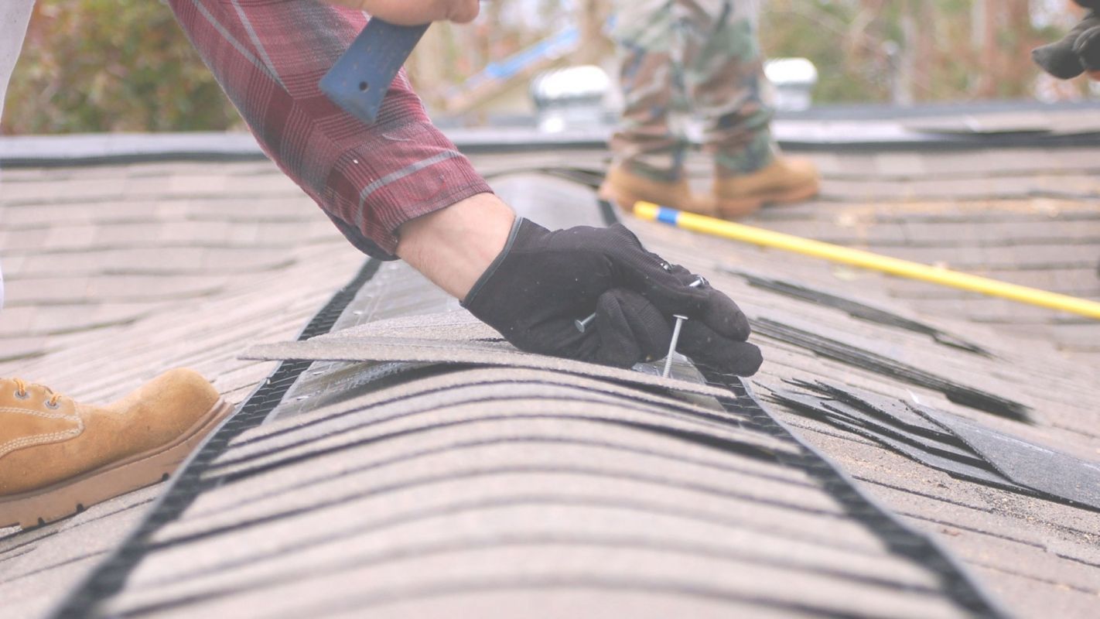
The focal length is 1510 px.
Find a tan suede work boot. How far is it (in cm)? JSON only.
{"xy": [651, 193], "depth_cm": 357.0}
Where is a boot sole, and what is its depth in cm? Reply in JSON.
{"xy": [766, 199], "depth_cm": 364.0}
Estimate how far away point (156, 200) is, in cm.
355.7
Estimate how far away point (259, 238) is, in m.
3.496
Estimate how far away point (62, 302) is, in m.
3.285
